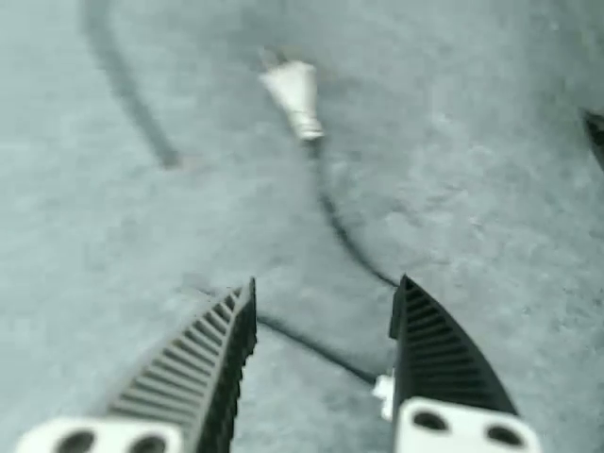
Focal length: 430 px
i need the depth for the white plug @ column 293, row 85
24.2 cm.
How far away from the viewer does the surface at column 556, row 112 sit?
22.7 cm.
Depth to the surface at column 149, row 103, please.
25.3 cm.
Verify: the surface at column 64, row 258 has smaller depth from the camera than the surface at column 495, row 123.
No.
